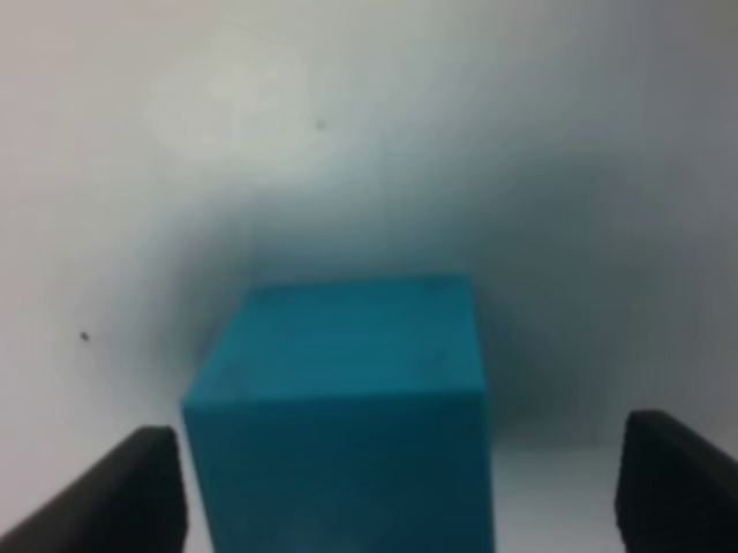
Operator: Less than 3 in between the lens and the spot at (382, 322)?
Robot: No
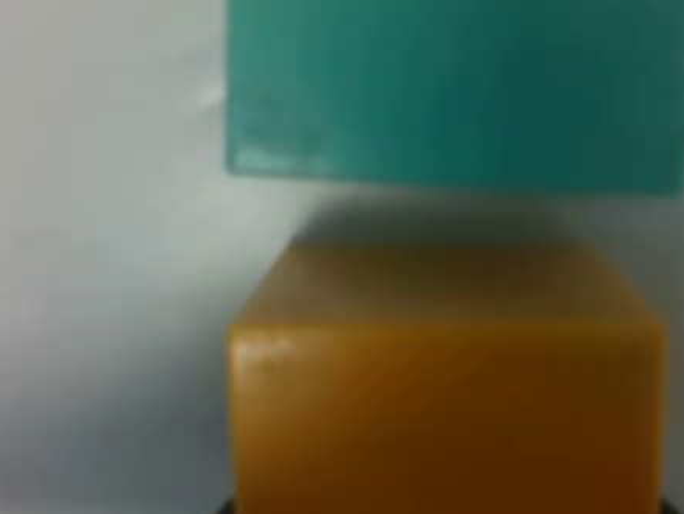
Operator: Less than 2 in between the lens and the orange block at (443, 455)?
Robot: No
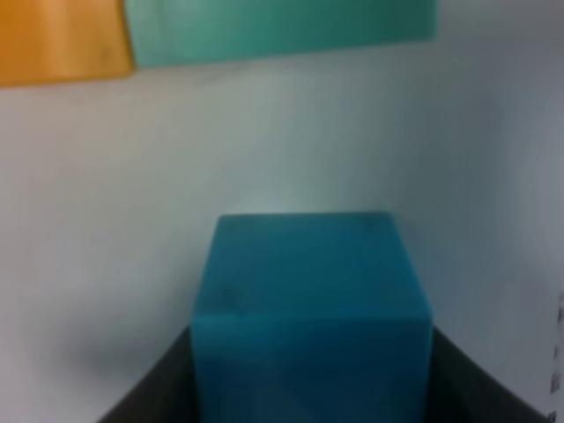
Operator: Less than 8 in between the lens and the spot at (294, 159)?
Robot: Yes
